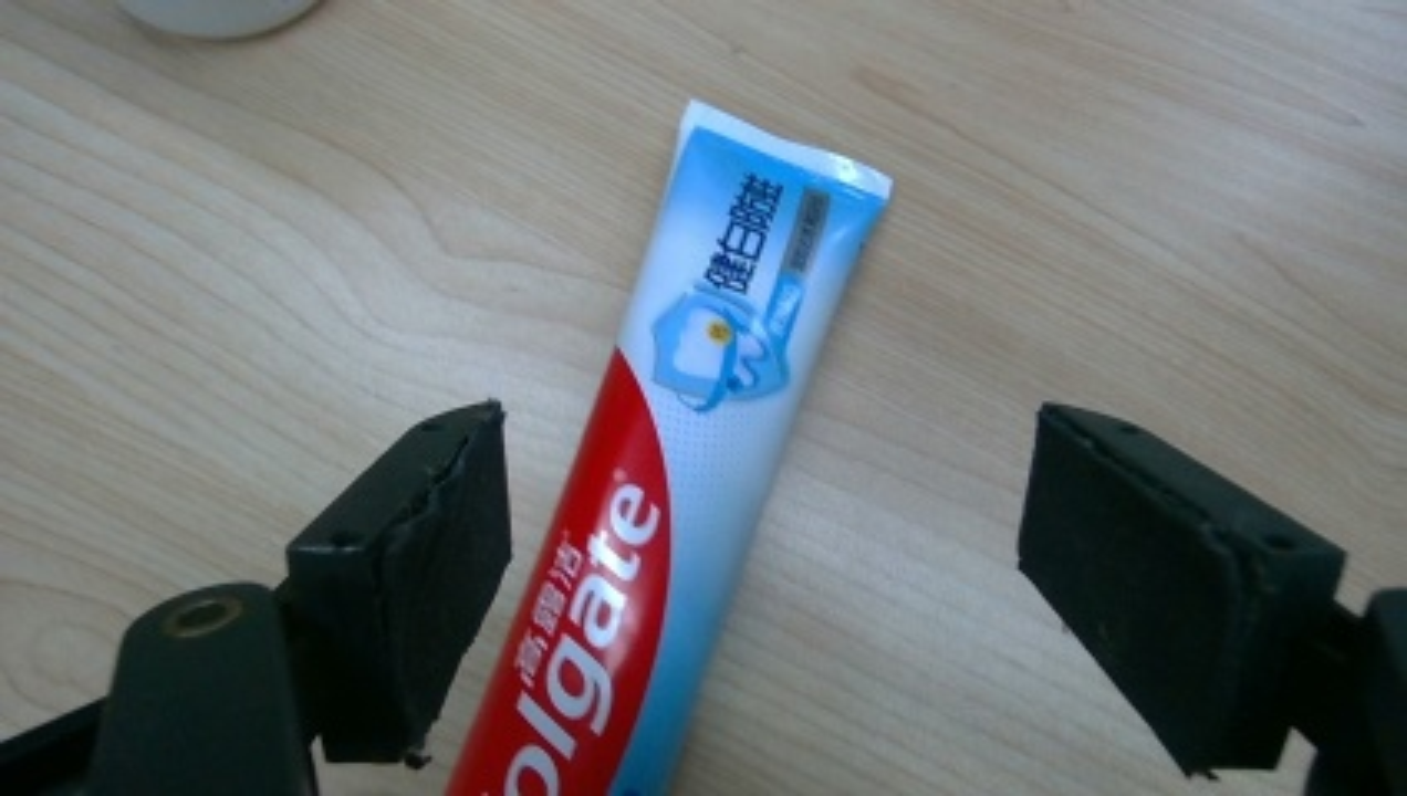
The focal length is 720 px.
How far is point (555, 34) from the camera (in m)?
0.21
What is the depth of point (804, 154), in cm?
19.2
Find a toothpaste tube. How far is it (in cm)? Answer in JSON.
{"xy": [774, 207], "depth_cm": 17.9}
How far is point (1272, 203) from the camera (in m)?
0.20
